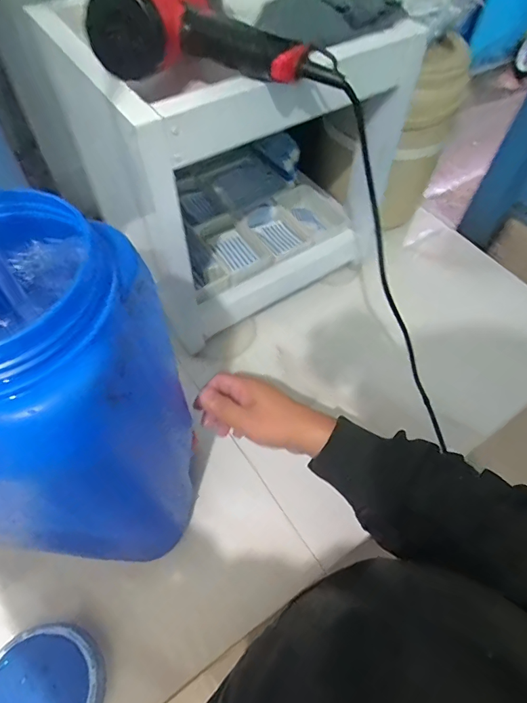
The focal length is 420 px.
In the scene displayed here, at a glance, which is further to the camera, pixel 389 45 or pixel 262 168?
pixel 262 168

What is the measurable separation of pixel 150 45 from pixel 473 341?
685 millimetres

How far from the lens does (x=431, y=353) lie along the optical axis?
2.782 feet

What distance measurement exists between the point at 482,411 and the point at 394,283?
32.8 cm

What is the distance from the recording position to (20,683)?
42.3 centimetres

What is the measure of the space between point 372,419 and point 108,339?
1.560 feet

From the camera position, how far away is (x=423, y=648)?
11.16 inches

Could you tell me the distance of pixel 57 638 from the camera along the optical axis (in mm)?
443

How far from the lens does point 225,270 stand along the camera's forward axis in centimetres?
63.4

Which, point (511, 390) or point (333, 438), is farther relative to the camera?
point (511, 390)

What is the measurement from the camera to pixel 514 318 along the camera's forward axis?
736 millimetres

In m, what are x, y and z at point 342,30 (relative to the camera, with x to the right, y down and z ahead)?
(0.090, -0.365, 0.486)

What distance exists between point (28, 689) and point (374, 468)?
0.412m

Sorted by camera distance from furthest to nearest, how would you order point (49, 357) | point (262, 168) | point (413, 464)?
point (262, 168)
point (413, 464)
point (49, 357)

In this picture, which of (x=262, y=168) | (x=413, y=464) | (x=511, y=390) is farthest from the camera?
(x=511, y=390)

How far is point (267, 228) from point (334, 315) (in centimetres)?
18.0

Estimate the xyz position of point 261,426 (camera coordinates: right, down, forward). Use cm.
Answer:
(-0.2, 8.0, 44.8)

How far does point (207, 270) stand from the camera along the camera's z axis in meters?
0.628

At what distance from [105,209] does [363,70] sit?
428 mm

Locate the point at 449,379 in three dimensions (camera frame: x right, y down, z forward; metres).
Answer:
(0.374, 0.056, 0.859)

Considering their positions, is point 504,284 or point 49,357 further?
point 504,284

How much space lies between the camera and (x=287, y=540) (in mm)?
527

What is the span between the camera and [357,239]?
715 mm
